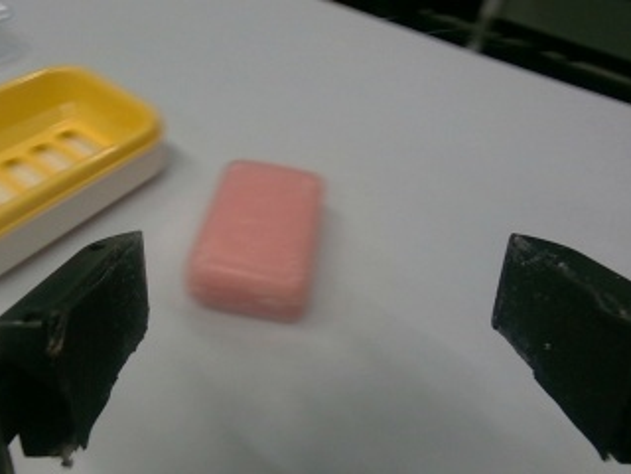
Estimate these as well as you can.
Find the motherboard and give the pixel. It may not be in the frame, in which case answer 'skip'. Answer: skip
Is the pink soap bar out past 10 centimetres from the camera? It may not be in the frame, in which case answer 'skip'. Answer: yes
